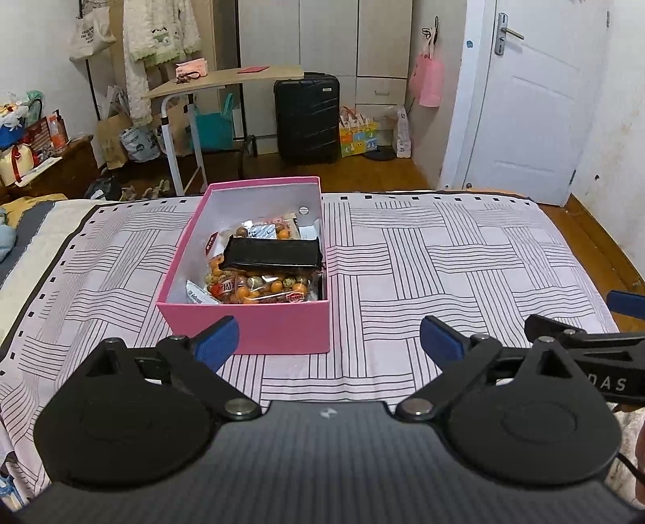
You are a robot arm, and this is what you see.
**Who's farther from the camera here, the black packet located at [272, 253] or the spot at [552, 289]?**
The spot at [552, 289].

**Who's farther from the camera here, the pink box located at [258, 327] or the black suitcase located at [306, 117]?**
The black suitcase.

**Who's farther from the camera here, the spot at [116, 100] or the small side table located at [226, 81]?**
The spot at [116, 100].

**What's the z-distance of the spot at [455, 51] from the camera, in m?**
Approx. 1.089 m.

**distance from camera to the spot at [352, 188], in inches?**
Approx. 62.0 in.

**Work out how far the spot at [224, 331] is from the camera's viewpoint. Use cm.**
Approx. 11.8 cm.

